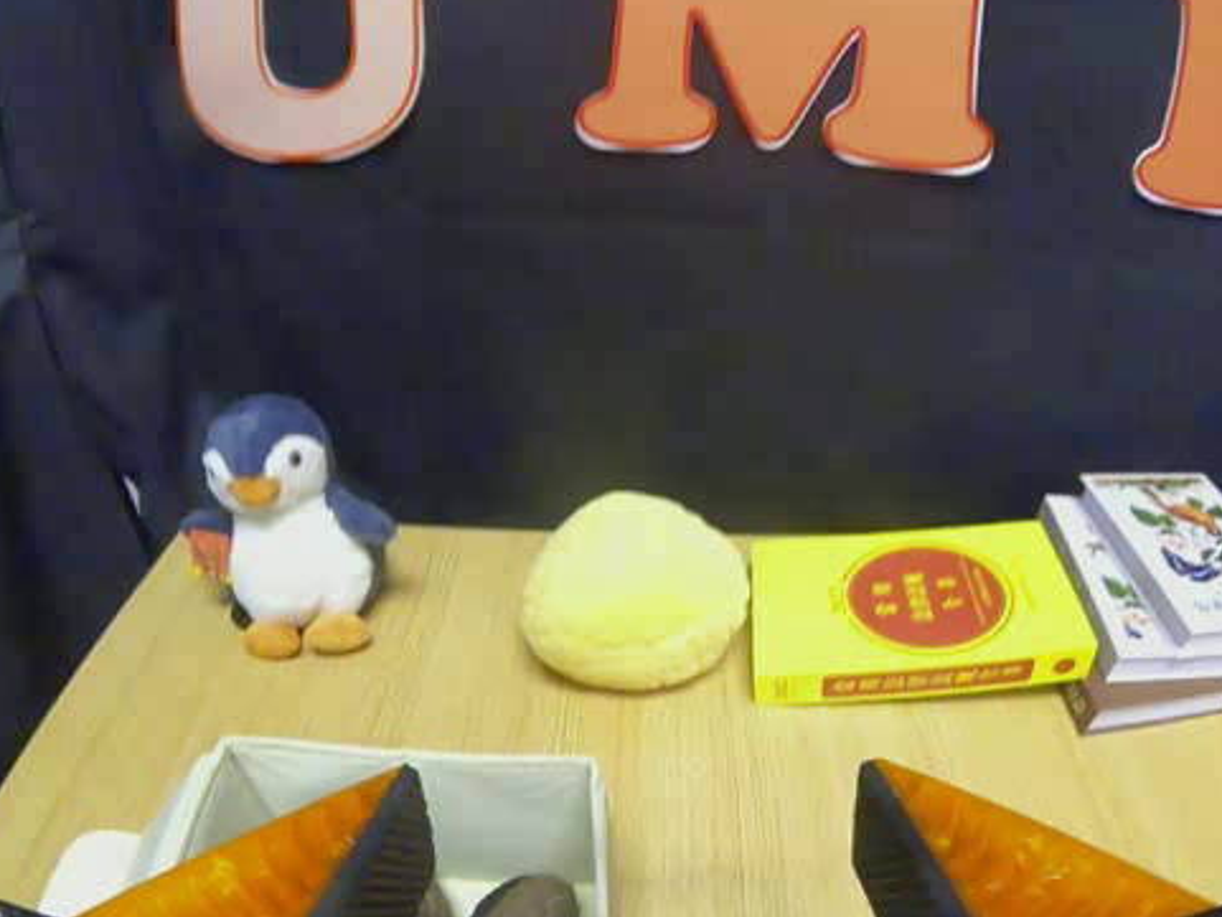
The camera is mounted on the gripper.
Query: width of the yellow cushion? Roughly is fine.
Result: Around 0.15 m across.
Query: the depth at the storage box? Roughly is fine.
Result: Approximately 0.36 m.
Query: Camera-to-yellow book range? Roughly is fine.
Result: 0.61 m from the camera.
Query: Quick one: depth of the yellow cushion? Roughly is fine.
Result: 0.57 m from the camera.
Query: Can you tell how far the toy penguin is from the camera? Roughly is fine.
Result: Its depth is about 0.60 m.
